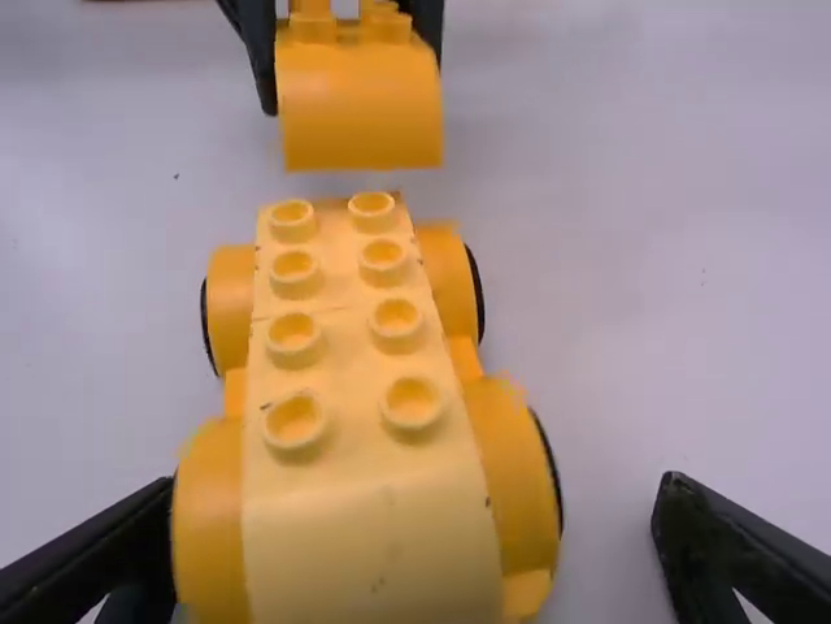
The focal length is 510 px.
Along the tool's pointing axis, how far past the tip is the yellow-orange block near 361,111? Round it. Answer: 4cm
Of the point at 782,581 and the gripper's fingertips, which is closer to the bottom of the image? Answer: the point at 782,581
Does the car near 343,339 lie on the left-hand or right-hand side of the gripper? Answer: left
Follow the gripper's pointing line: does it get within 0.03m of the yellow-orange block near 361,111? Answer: no
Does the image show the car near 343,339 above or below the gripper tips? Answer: above
